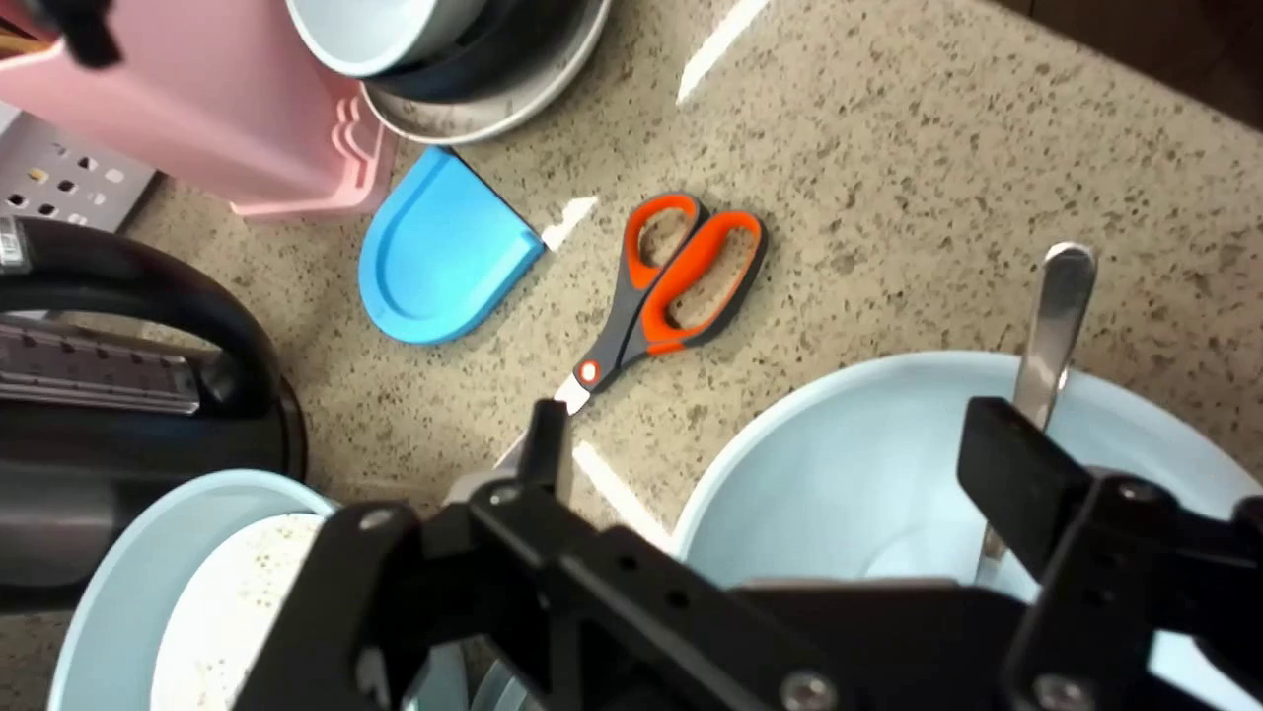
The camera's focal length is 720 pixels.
I'm curious how wide the bright blue dish @ x=454, y=248 is.
0.101 metres.
Which sits closer to the camera, the bright blue dish @ x=454, y=248 or the orange-and-grey scissors, in this frame?
The orange-and-grey scissors.
